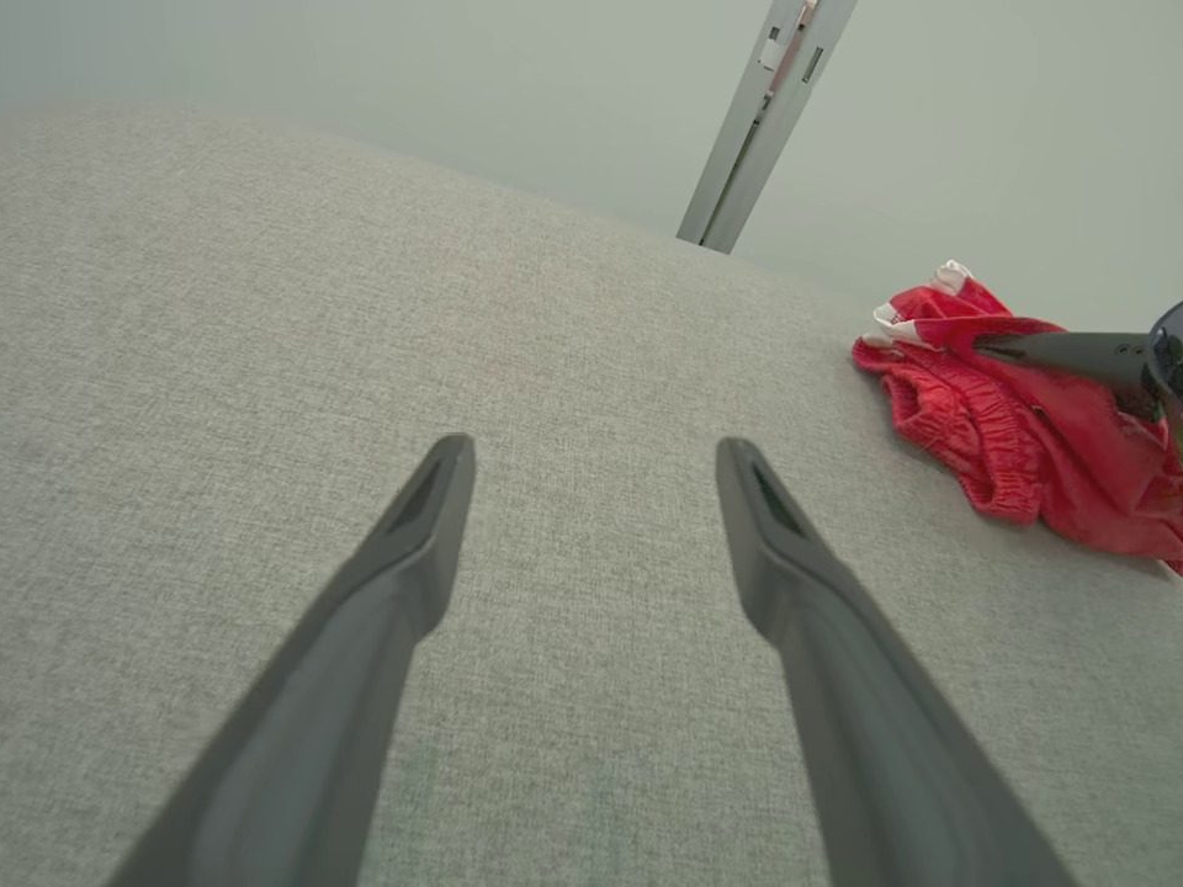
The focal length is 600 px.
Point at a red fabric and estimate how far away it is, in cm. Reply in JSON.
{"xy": [1055, 460], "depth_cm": 26.8}
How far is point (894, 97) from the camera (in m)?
0.65
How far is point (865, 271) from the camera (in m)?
0.77
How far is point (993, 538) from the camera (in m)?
0.27
